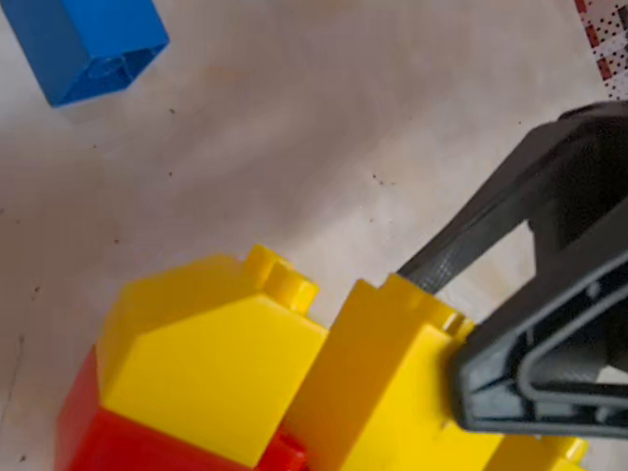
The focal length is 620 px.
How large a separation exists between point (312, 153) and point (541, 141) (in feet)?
0.424

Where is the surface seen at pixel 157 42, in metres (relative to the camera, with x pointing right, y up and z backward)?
(-0.050, 0.056, -0.204)

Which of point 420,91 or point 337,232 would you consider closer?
point 337,232

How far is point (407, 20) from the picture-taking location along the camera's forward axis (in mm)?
382

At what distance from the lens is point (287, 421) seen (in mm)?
127

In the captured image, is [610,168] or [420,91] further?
[420,91]

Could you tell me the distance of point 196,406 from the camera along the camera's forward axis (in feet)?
0.342

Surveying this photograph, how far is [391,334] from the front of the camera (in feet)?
0.401

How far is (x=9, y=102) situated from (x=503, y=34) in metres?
0.363

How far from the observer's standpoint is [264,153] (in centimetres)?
27.0

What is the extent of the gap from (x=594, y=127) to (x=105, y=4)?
14.2 cm

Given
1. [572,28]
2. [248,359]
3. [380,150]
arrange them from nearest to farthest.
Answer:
[248,359] < [380,150] < [572,28]

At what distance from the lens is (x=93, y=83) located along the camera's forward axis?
0.216 m

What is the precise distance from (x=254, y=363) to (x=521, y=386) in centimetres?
5.3

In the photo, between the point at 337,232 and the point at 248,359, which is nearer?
the point at 248,359

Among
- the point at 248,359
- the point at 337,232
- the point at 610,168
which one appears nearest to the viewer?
the point at 248,359

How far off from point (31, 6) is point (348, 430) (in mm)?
156

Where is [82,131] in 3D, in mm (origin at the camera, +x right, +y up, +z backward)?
(-78, 32, -212)

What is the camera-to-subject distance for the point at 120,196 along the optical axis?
215mm

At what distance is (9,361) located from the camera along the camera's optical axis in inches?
6.77

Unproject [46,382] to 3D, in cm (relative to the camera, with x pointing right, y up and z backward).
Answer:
(-8.0, -4.1, -17.7)

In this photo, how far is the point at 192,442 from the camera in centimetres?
10.5

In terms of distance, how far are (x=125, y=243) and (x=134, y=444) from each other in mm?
118
